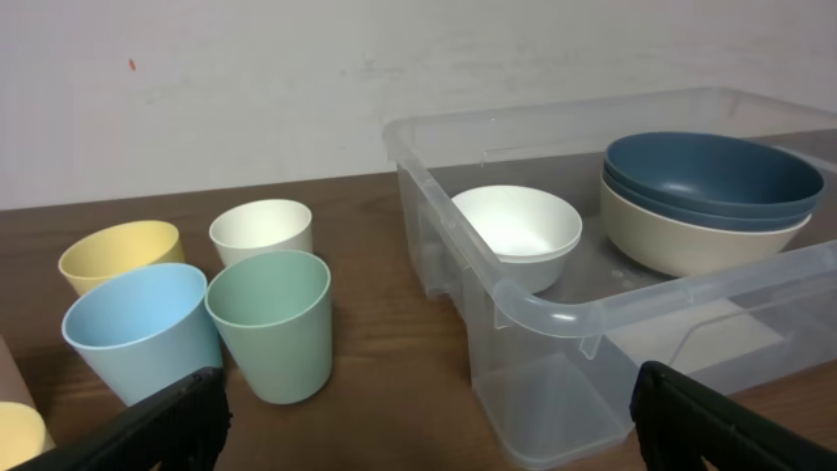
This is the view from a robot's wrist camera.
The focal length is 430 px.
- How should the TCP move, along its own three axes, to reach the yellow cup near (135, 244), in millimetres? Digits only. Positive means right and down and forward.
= (-229, 81, 229)
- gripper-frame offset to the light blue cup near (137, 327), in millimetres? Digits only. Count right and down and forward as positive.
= (-193, 110, 159)
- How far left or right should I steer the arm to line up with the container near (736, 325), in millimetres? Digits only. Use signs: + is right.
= 164
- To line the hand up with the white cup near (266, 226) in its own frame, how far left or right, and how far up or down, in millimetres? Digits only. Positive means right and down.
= (-134, 81)
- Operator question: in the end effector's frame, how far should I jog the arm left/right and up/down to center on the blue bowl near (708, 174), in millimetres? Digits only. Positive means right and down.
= (288, 58)
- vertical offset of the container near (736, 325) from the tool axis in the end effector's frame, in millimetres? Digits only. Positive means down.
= 65
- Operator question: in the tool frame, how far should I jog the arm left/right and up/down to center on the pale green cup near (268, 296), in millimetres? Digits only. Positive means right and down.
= (-111, 103)
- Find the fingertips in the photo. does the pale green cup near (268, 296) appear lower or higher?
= higher
